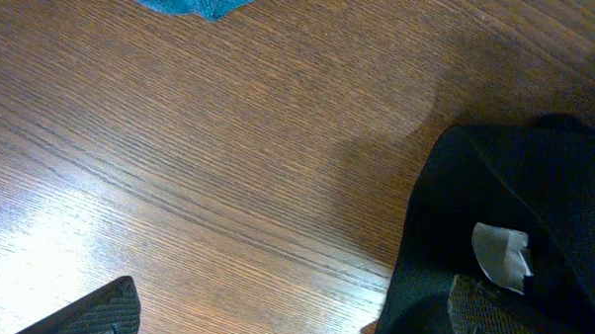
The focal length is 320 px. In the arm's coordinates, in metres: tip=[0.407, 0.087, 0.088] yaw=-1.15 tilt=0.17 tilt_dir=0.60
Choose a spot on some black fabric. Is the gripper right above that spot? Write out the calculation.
Black fabric: at (518, 178)
Going straight down, the gripper lands at: (300, 189)
Gap right in the image ≈ 0.100 m
Gap up in the image ≈ 0.020 m
Image right, in the arm's axes = (cos(yaw), sin(yaw)) = (cos(-1.15), sin(-1.15)) = (0.408, -0.913)
Image up, in the arm's axes = (-sin(yaw), cos(yaw)) = (0.913, 0.408)
Move = gap right * image right + gap up * image up = 0.100 * (0.408, -0.913) + 0.020 * (0.913, 0.408) = (0.059, -0.083) m
New position = tip + move = (0.407, 0.087) + (0.059, -0.083) = (0.466, 0.004) m
Length of the move = sqrt(0.059^2 + (-0.083)^2) = 0.102 m
Lined up (within 0.02 m)? 0.102 >= 0.02, so no
